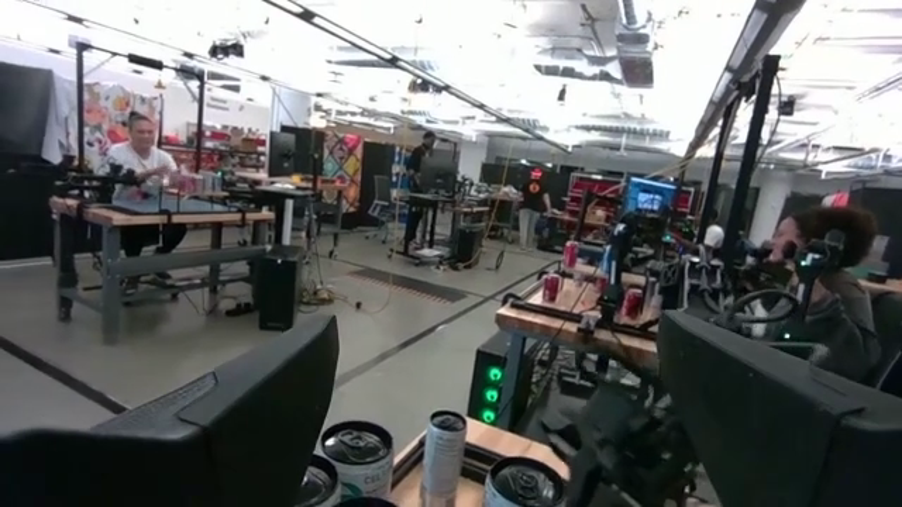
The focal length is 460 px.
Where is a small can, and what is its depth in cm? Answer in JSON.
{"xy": [446, 431], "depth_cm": 64.9}
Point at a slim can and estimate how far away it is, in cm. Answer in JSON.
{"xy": [553, 280], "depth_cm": 215.9}
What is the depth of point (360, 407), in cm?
262.4
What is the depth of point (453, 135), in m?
5.998
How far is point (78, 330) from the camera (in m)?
3.033
